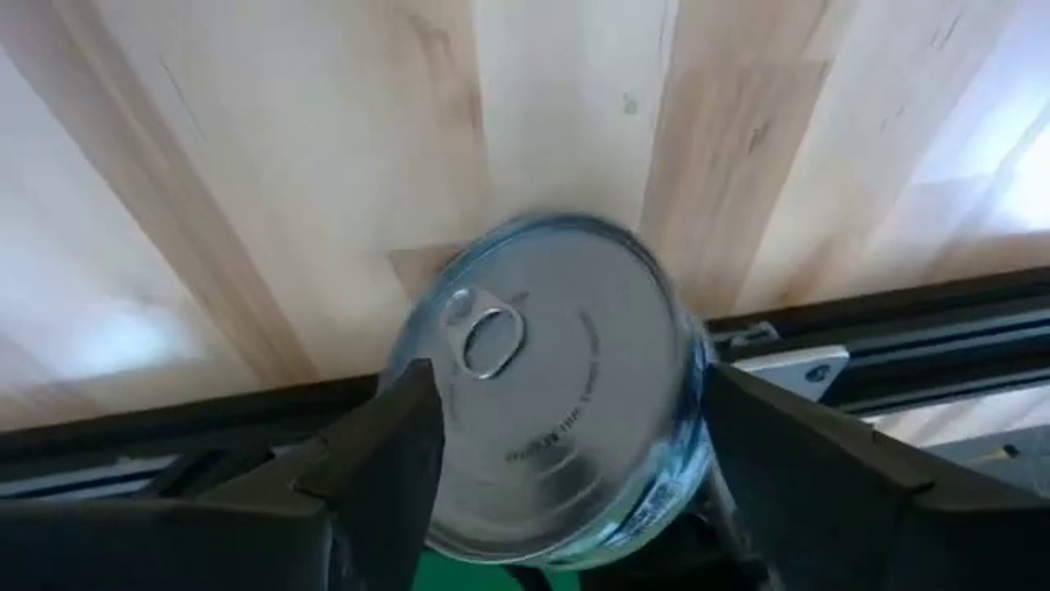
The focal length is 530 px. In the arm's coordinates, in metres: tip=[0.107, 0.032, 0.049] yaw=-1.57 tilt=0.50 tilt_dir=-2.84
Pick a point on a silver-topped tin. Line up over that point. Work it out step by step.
Silver-topped tin: at (550, 386)
Going straight down, the gripper lands at: (543, 240)
Error right in the image ≈ -0.005 m
Error up in the image ≈ -0.014 m
Image right, in the arm's axes = (cos(yaw), sin(yaw)) = (cos(-1.57), sin(-1.57)) = (0.001, -1.000)
Image up, in the arm's axes = (-sin(yaw), cos(yaw)) = (1.000, 0.001)
Move = error right × image right + error up × image up = -0.005 × (0.001, -1.000) + (-0.014) × (1.000, 0.001) = (-0.014, 0.005) m
New position = tip + move = (0.107, 0.032) + (-0.014, 0.005) = (0.093, 0.037) m
Distance to move = √((-0.014)² + 0.005²) = 0.015 m
Lined up to begin with (within 0.02 m)? 0.015 < 0.02, so yes
